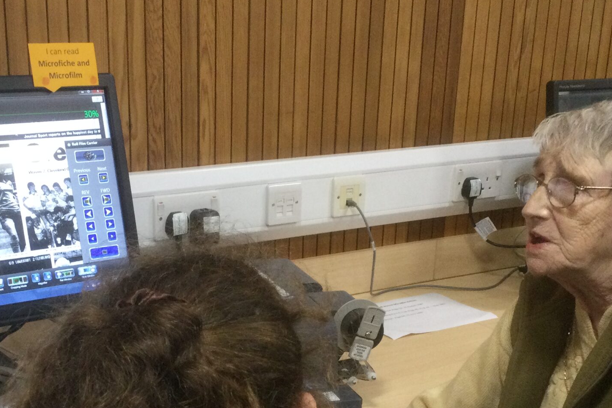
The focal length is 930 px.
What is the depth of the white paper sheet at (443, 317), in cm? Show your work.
Edge pixels: (384, 335), (493, 313)
True size ≈ 24.6 cm
Size in pixels = √((493 − 384)² + (335 − 313)²) = 111 px
Depth = focal length × true size / size in pixels = 930 × 24.6 / 111 = 206.1 cm
